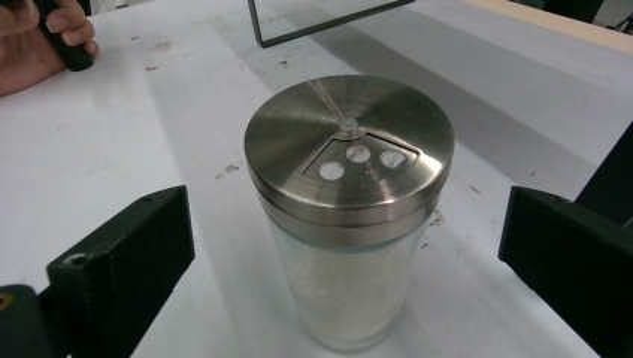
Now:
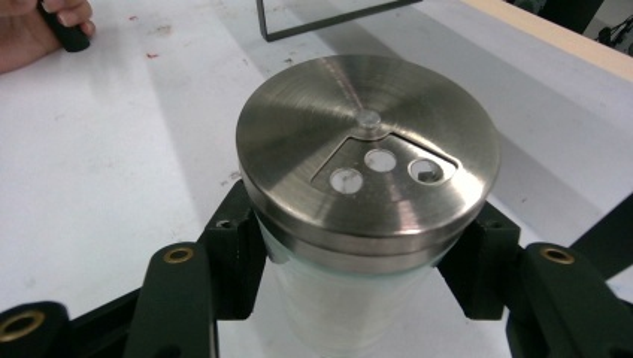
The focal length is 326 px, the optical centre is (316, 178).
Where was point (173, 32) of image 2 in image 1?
[172, 46]
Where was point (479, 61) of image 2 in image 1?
[476, 49]
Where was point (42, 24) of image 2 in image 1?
[48, 46]
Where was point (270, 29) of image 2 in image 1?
[266, 36]
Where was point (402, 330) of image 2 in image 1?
[409, 311]
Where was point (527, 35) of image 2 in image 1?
[523, 22]
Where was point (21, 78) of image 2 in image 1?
[27, 97]
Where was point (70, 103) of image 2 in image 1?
[72, 115]
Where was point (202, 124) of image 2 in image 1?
[198, 125]
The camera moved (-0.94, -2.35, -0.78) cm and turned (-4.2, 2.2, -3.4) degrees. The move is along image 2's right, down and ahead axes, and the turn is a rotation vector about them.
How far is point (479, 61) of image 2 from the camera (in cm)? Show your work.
In image 1: (476, 49)
Lens distortion: small
With the camera's turn undone = (476, 49) rotated by (4.2, -2.2, 3.4) degrees = (474, 33)
Parallax in y = 33 - 61 = -28 px
Pixels from centre = 33 - 178 = -145 px
Depth = (focal length * move down - pixels from centre * move ahead) / parallax = (326 * (-2.35) - (-145) * (-0.78)) / (-28) = (-766.1 - 113.1) / (-28) = -879.2 / (-28) = 31.4 cm
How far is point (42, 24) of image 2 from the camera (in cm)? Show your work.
In image 1: (48, 46)
Lens distortion: small
With the camera's turn undone = (48, 46) rotated by (4.2, -2.2, 3.4) degrees = (26, -5)
Parallax in y = -5 - 24 = -29 px
Pixels from centre = -5 - 178 = -183 px
Depth = (focal length * move down - pixels from centre * move ahead) / parallax = (326 * (-2.35) - (-183) * (-0.78)) / (-29) = (-766.1 - 142.74) / (-29) = -908.84 / (-29) = 31.3 cm
